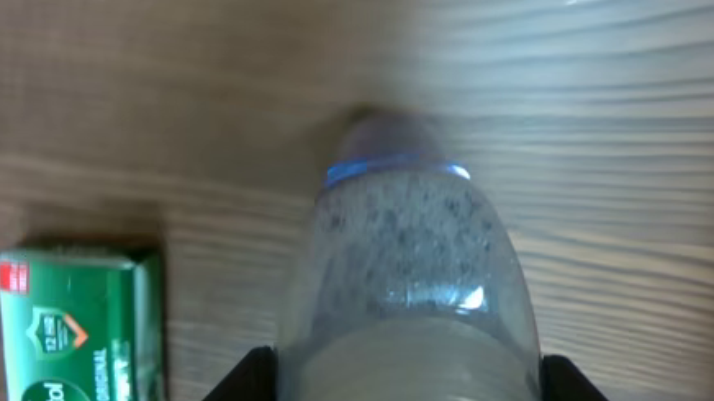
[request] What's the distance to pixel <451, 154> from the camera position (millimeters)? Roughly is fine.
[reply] About 212 mm.
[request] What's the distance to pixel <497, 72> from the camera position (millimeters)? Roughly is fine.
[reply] About 201 mm.
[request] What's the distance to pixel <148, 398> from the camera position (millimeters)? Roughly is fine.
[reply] About 231 mm.
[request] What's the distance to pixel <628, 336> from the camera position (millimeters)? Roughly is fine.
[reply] About 226 mm.
